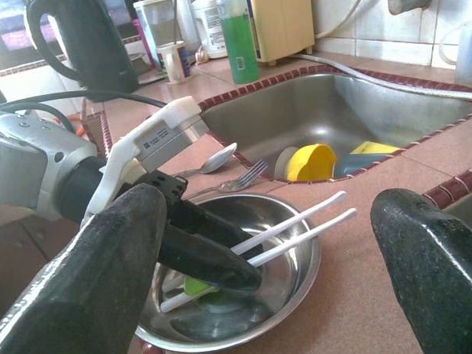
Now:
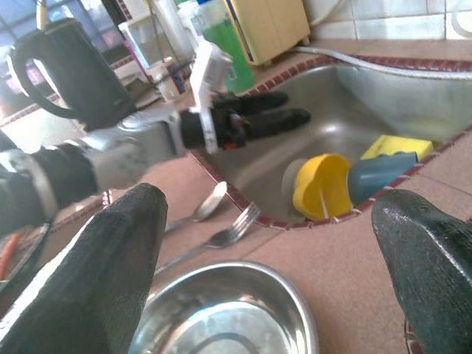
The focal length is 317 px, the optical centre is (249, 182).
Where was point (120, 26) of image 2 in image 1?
[135, 4]
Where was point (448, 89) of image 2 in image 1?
[428, 105]
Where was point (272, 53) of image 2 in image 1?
[278, 54]
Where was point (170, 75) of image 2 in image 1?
[179, 57]
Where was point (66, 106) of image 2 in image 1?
[72, 67]
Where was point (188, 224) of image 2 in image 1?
[195, 174]
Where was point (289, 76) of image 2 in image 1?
[291, 77]
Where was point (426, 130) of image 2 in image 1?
[404, 140]
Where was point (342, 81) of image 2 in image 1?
[338, 89]
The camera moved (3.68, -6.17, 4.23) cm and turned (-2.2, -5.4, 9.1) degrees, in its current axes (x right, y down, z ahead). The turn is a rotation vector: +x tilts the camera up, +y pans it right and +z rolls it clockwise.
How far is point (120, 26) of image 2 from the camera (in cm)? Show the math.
Match in image 1: (135, 4)
Lens distortion: small
Without the rotation = (135, 4) rotated by (2.2, 5.4, -9.1) degrees = (139, 12)
Shift in x = 139 - 120 = 19 px
Pixels from centre = 139 - 249 = -110 px
Depth = (focal length * move right - pixels from centre * move ahead) / shift = (317 * 3.68 - (-110) * 4.23) / 19 = (1166.56 - (-465.3)) / 19 = 1631.86 / 19 = 85.9 cm
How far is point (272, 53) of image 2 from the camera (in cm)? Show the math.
Match in image 1: (278, 54)
Lens distortion: small
Without the rotation = (278, 54) rotated by (2.2, 5.4, -9.1) degrees = (287, 33)
Shift in y = 33 - 53 = -20 px
Pixels from centre = 33 - 182 = -149 px
Depth = (focal length * move down - pixels from centre * move ahead) / shift = (317 * (-6.17) - (-149) * 4.23) / (-20) = (-1955.89 - (-630.27)) / (-20) = -1325.62 / (-20) = 66.3 cm
